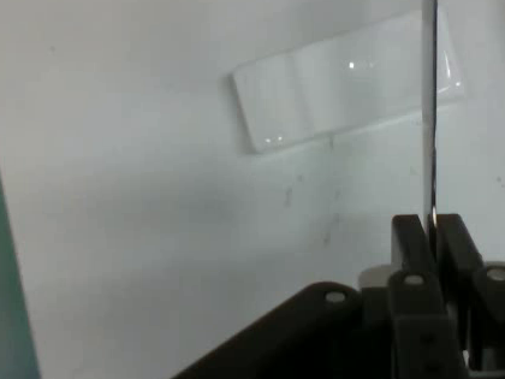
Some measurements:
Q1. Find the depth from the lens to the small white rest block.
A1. The camera is 24.7cm from the small white rest block.

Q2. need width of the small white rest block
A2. Close to 3.2cm.

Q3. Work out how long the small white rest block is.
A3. Best guess, 6.4cm.

